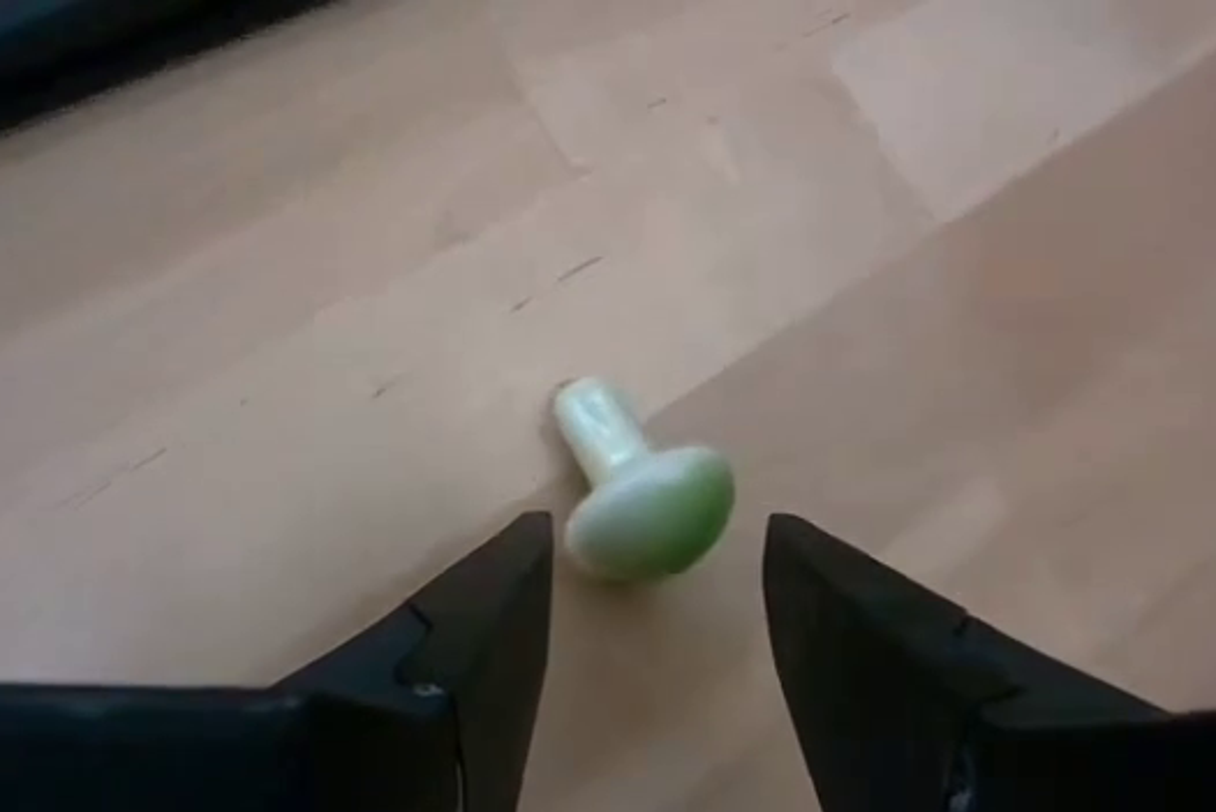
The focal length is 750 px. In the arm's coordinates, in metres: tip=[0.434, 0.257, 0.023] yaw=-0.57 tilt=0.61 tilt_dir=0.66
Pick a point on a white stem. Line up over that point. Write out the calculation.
White stem: at (599, 426)
Where the gripper would land: (643, 556)
Error right in the image: about -0.005 m
Error up in the image: about 0.022 m
Image right, in the arm's axes = (cos(yaw), sin(yaw)) = (cos(-0.57), sin(-0.57)) = (0.842, -0.540)
Image up, in the arm's axes = (-sin(yaw), cos(yaw)) = (0.540, 0.842)
Move = error right * image right + error up * image up = -0.005 * (0.842, -0.540) + 0.022 * (0.540, 0.842) = (0.008, 0.021) m
New position = tip + move = (0.434, 0.257) + (0.008, 0.021) = (0.442, 0.278) m
Distance to move = sqrt(0.008^2 + 0.021^2) = 0.022 m
Lined up before moving (within 0.02 m)? 0.022 >= 0.02, so no
